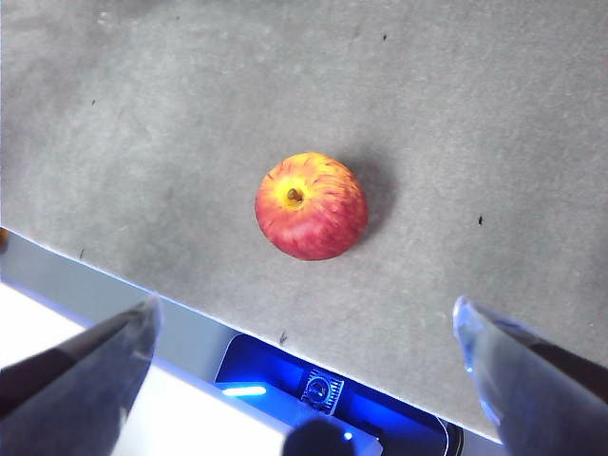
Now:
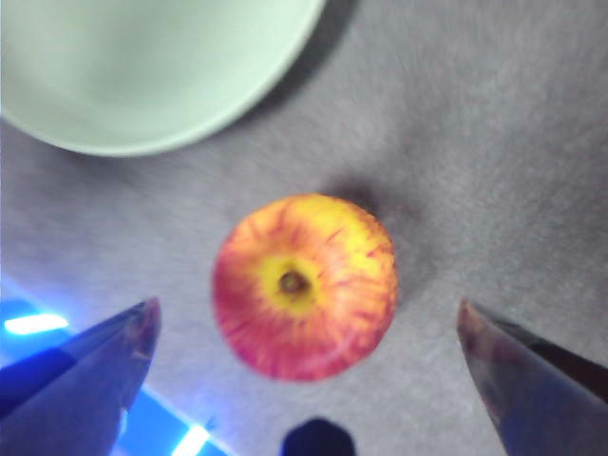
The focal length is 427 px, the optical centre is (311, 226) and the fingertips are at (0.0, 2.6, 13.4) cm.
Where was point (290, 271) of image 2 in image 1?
[291, 189]
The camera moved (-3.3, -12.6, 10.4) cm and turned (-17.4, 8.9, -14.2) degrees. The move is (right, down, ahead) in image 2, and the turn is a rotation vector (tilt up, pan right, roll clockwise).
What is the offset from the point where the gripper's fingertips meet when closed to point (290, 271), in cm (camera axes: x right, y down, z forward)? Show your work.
In image 1: (291, 189)
Lens distortion: small
Corrected for the turn = (291, 189) rotated by (17.4, -8.9, 14.2) degrees = (247, 36)
Parallax in y = 36 − 271 = -235 px
Pixels from centre = 36 − 226 = -190 px
Depth = (focal length × move down − pixels from centre × move ahead) ÷ parallax = (427 × (-12.6) − (-190) × 10.4) ÷ (-235) = (-5380.2 − (-1976)) ÷ (-235) = -3404.2 ÷ (-235) = 14.5 cm
Right of the camera = (x − centre x) × depth ÷ focal length = (290 − 311) × 14.5 ÷ 427 = -0.7 cm
Down from the camera = (y − centre y) × depth ÷ focal length = (271 − 226) × 14.5 ÷ 427 = 1.5 cm
From the fingertips = (right, down, depth) − fingertips = (-0.7, 1.5, 14.5) − (0.0, 2.6, 13.4) = (-0.7, -1.1, 1.1) cm
If I closed now, would that point be between the fingertips? maybe
